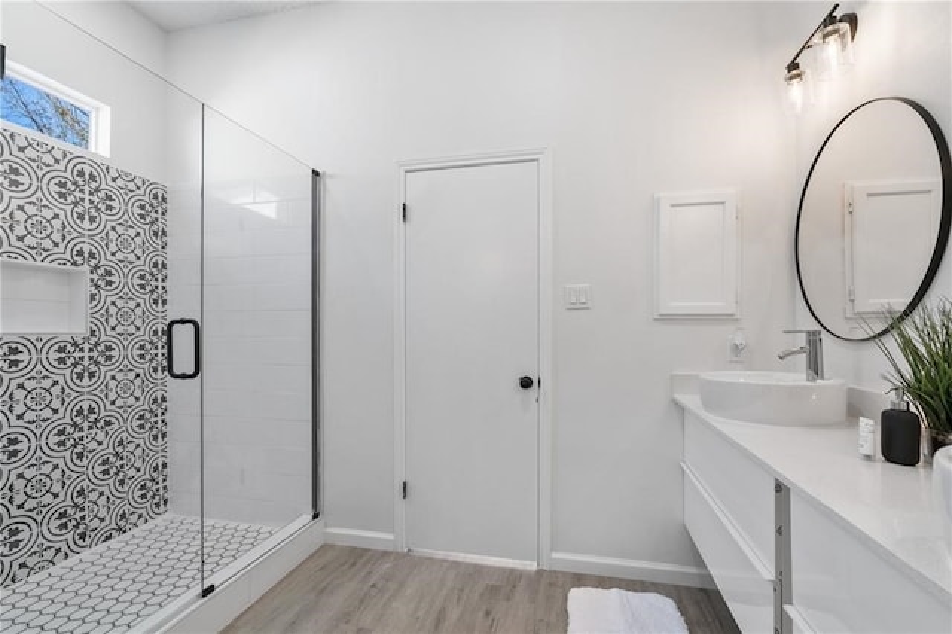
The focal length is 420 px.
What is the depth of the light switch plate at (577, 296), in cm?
199.0
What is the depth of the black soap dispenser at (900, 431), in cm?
97.9
